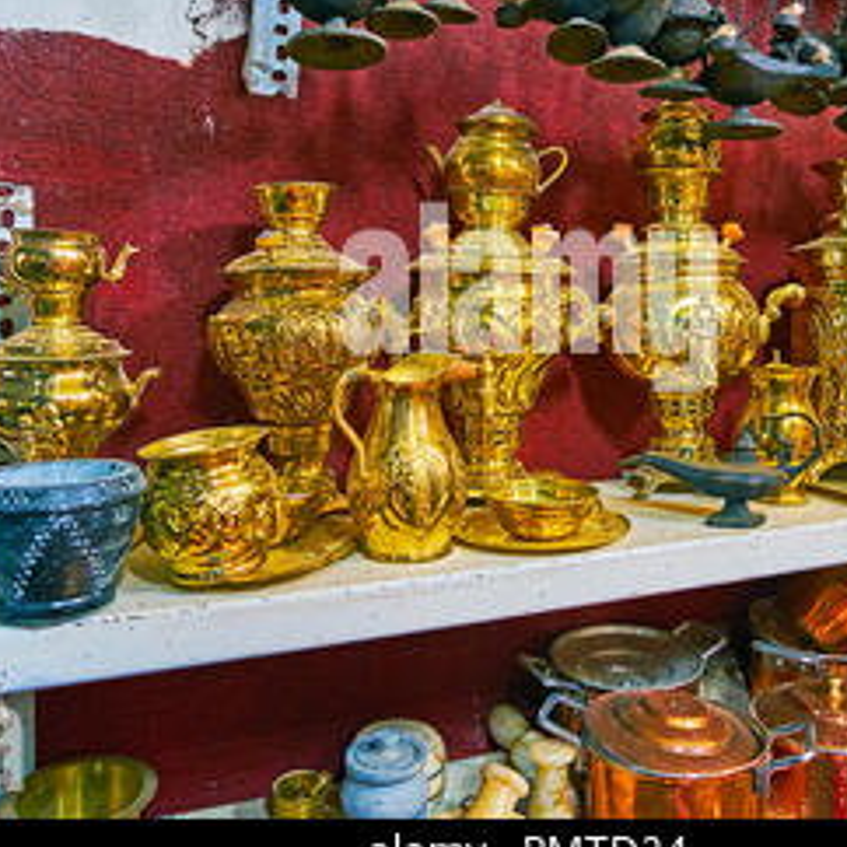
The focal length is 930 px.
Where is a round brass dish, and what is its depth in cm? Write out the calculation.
Location: (278, 558)
Edge pixels: (138, 575), (358, 540)
Apparent span = √((358 - 138)² + (575 - 540)²) = 223 px
Actual span ≈ 21.2 cm
Distance from the camera = focal length × actual span / apparent span = 930 × 21.2 / 223 = 88.4 cm
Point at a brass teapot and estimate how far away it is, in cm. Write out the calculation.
Location: (54, 351)
Edge pixels: (50, 229), (54, 460)
Apparent span = √((54 - 50)² + (460 - 229)²) = 231 px
Actual span ≈ 20.9 cm
Distance from the camera = focal length × actual span / apparent span = 930 × 20.9 / 231 = 84.1 cm
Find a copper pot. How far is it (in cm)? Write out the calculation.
Location: (670, 754)
Edge pixels: (540, 726), (810, 757)
Apparent span = √((810 - 540)² + (757 - 726)²) = 272 px
Actual span ≈ 26.0 cm
Distance from the camera = focal length × actual span / apparent span = 930 × 26.0 / 272 = 88.9 cm
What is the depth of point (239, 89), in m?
1.075
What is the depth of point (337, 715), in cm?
110.7
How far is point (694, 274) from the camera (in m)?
1.123
